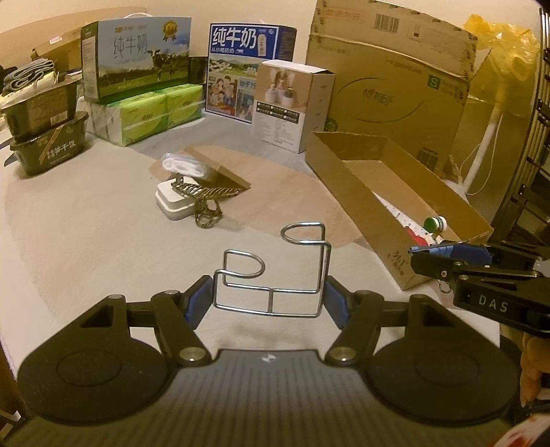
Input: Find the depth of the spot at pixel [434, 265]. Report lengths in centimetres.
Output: 16.7
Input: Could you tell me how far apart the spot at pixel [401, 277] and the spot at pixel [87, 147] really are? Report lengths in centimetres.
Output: 66.6
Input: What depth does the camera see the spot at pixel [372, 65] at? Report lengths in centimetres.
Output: 47.0
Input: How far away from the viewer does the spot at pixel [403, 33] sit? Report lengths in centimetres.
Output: 39.5
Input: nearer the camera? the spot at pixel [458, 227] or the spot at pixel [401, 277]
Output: spot at pixel [401, 277]
